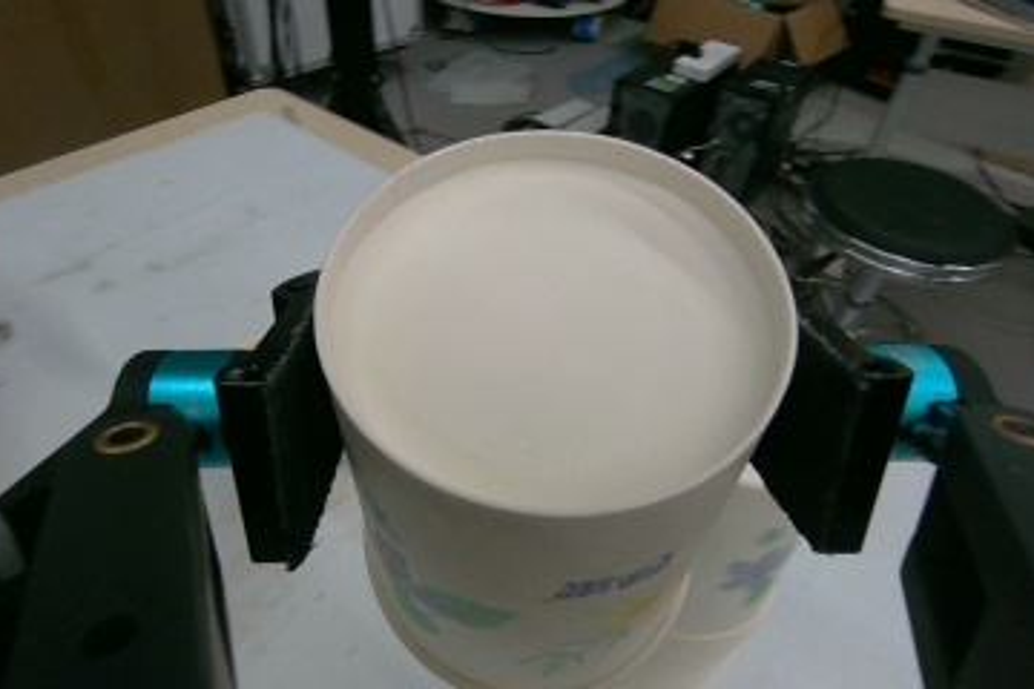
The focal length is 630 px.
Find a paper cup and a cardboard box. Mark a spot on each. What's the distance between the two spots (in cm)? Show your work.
Paper cup: pixel (555, 305), depth ≈ 8.6 cm
Cardboard box: pixel (797, 30), depth ≈ 223.0 cm
Gap in the image plane ≈ 158.1 cm
Depth gap = 223.0 − 8.6 = 214.4 cm
Straight-line distance = √(gap in the image plane² + depth gap²) = √(158.1² + 214.4²) = 266.4 cm
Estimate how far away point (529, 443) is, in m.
0.07
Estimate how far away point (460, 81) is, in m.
2.41
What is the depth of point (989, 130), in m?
1.49
